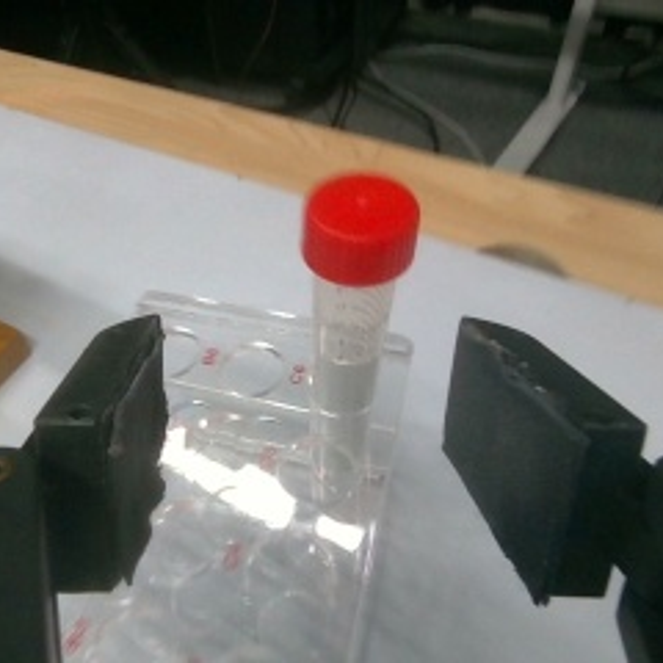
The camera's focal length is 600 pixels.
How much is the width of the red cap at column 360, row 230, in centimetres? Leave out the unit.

2

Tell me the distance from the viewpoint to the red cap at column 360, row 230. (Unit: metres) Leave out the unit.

0.10

